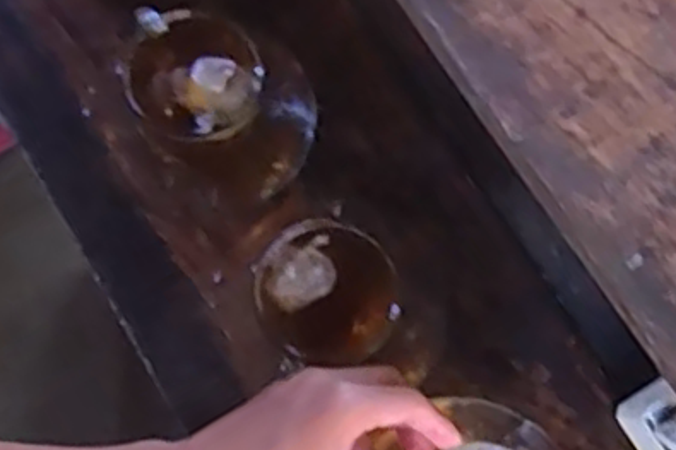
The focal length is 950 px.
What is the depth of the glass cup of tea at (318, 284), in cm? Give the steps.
Edge pixels: (327, 219), (328, 368)
True size ~ 8.5 cm
Size in pixels = sqrt((328 - 327)**2 + (368 - 219)**2) = 149 px
Distance from the camera = focal length * true size / size in pixels = 950 * 8.5 / 149 = 54.2 cm
